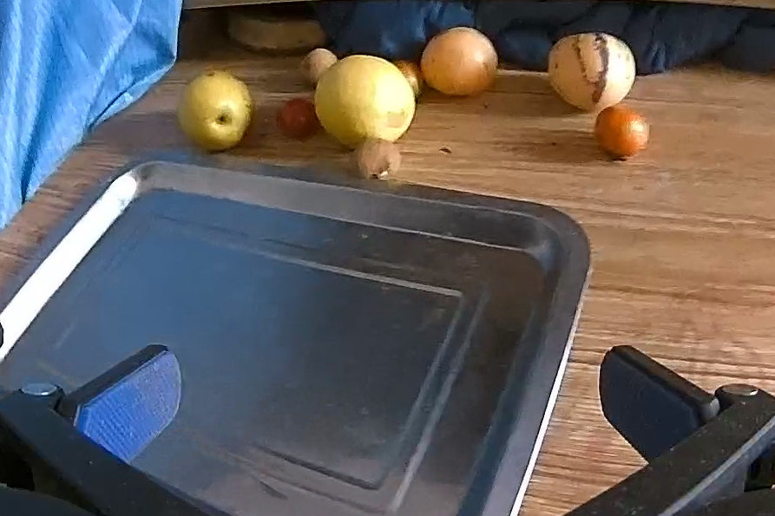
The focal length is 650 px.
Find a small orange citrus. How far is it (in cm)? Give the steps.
Position in the image: (621, 132)
Edges: (609, 108), (633, 156)
Size in pixels = √((633 − 609)² + (156 − 108)²) = 54 px
Real size ≈ 2.9 cm
Distance from the camera = focal length × real size ÷ size in pixels = 650 × 2.9 ÷ 54 = 34.9 cm
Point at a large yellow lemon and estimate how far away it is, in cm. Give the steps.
Position in the image: (365, 101)
Edges: (314, 108), (415, 91)
Size in pixels = √((415 − 314)² + (108 − 91)²) = 102 px
Real size ≈ 6.1 cm
Distance from the camera = focal length × real size ÷ size in pixels = 650 × 6.1 ÷ 102 = 38.9 cm
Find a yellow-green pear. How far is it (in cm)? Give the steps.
Position in the image: (214, 110)
Edges: (195, 145), (235, 77)
Size in pixels = √((235 − 195)² + (145 − 77)²) = 79 px
Real size ≈ 5.0 cm
Distance from the camera = focal length × real size ÷ size in pixels = 650 × 5.0 ÷ 79 = 41.1 cm
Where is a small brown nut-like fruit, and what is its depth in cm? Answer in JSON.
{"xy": [377, 160], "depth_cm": 35.2}
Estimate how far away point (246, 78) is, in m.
0.499
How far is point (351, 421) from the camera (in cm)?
25.8
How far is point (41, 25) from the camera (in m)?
0.439
